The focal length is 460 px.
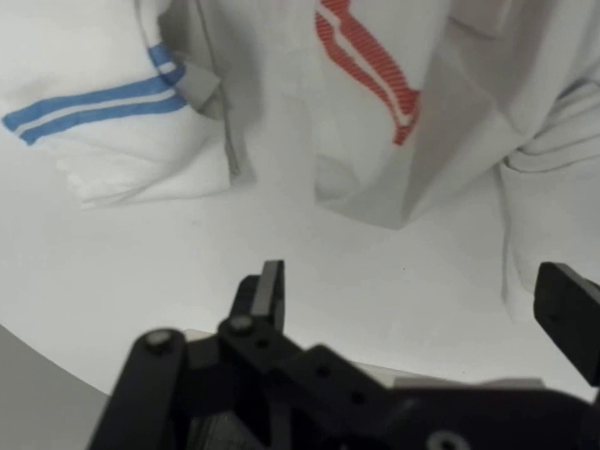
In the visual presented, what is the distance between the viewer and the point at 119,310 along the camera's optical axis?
1.716 feet

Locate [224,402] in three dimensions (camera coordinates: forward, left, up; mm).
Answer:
(114, 19, -44)

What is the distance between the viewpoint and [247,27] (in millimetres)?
286

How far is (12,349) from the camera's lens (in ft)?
2.804

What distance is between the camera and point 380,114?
22.5 centimetres

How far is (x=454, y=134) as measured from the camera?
0.772 feet

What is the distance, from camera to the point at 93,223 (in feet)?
1.455

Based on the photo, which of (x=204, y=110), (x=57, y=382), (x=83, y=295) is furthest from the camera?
(x=57, y=382)

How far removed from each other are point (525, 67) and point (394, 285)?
21.9 centimetres

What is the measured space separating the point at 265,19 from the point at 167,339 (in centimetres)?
22.9

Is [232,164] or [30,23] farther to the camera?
[232,164]

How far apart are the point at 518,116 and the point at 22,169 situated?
414mm

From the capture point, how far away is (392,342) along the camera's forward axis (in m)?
0.445

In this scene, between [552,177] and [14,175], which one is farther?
[14,175]

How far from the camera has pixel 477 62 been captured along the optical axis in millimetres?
231

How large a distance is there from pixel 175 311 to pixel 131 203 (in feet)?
0.500

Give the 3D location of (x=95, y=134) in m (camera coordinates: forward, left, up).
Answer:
(0.296, 0.128, 0.057)

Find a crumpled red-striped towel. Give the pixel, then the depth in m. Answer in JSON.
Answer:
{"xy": [359, 144], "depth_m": 0.242}
